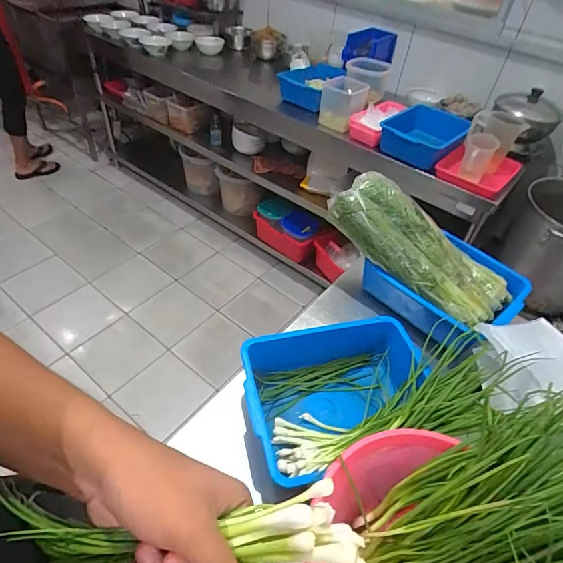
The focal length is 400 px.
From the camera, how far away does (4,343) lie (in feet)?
1.166

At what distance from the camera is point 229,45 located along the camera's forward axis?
220.8 centimetres

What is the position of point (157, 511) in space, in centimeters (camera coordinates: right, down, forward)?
(-7.6, 14.2, 24.4)

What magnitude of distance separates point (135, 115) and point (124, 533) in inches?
96.73

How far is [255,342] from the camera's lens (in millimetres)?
663

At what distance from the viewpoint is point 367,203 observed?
0.815 m

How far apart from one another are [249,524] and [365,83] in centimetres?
152.5

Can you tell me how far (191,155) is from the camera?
222.8 cm

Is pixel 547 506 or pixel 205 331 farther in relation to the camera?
pixel 205 331

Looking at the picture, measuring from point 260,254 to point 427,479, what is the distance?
5.741 ft

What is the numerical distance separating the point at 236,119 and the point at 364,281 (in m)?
1.327

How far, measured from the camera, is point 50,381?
0.322 metres

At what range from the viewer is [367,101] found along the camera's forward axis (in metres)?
1.582

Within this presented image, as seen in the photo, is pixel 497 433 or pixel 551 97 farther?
pixel 551 97

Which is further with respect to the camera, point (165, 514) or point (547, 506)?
point (547, 506)

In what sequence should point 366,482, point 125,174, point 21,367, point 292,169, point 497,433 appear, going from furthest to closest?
point 125,174 → point 292,169 → point 366,482 → point 497,433 → point 21,367

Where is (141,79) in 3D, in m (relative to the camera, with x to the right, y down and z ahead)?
(-0.732, -1.057, 2.073)

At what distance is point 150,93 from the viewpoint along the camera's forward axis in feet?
6.859

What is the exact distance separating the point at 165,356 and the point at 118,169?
1.498 metres

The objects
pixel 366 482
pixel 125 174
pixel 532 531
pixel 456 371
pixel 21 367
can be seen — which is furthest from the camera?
pixel 125 174

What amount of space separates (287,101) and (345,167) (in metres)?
0.382

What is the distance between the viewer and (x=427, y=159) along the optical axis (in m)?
1.302

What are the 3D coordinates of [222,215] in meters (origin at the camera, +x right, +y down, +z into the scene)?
(-0.344, -0.387, 2.310)
